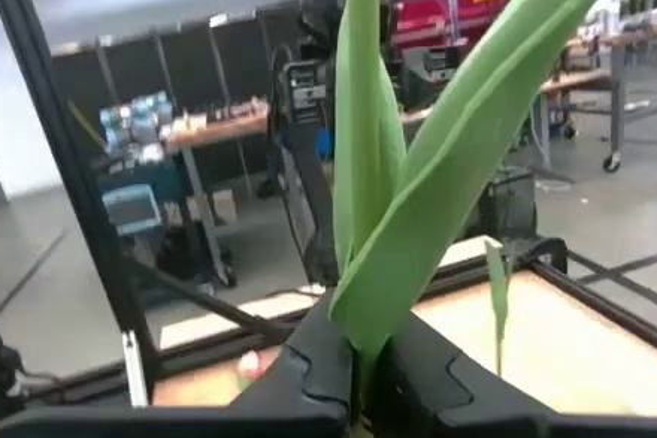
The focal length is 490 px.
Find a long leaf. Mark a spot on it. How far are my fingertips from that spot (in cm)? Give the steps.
Where the fingertips would meet: at (363, 305), depth ≈ 10.9 cm
Long leaf: at (471, 127), depth ≈ 7.2 cm
Forward = object depth − fingertip depth = 7.2 − 10.9 = -3.7 cm
Right of the fingertips ≈ 1.3 cm
Down from the fingertips ≈ -3.3 cm
Straight-line distance = √(forward² + right² + down²) = √((-3.7)² + 1.3² + (-3.3)²) = 5.1 cm
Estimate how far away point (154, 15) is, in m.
4.55
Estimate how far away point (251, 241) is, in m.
3.59
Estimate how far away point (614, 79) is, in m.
3.43
